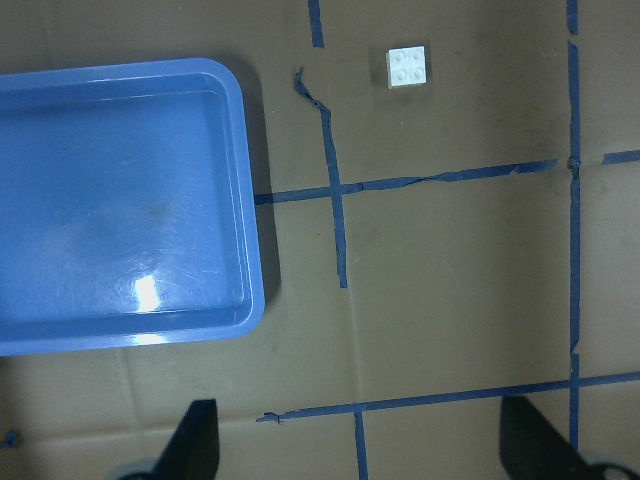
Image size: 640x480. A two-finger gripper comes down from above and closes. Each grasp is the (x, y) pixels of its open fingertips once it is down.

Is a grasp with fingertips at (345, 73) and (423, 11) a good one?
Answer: No

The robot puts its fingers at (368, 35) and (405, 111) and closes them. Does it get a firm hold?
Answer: Yes

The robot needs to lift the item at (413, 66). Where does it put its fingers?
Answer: [[375, 72], [432, 65]]

